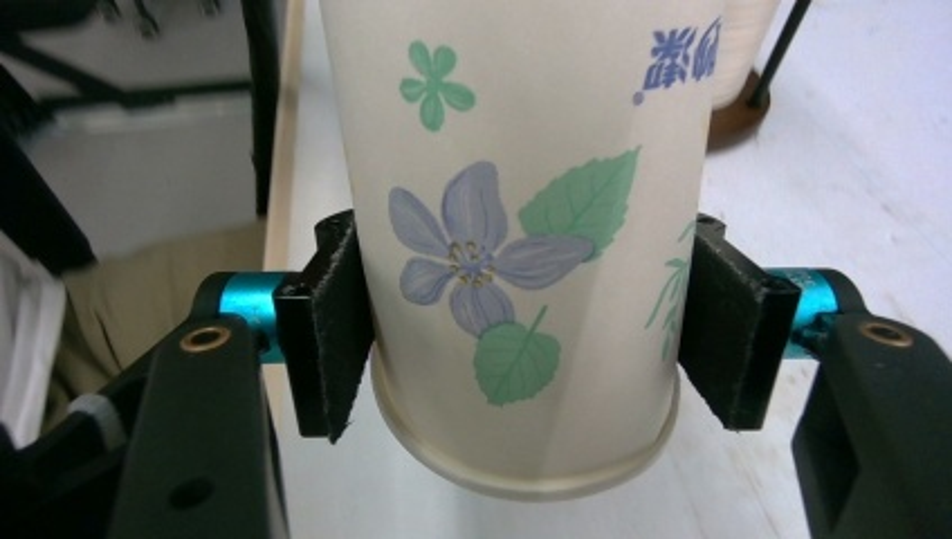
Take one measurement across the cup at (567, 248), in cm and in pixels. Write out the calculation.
Physical size ≈ 5.7 cm
Edge pixels: (360, 248), (692, 248)
Size in pixels = 692 − 360 = 332 px
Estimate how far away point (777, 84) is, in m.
0.304
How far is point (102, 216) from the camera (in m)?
1.168
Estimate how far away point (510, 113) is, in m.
0.062
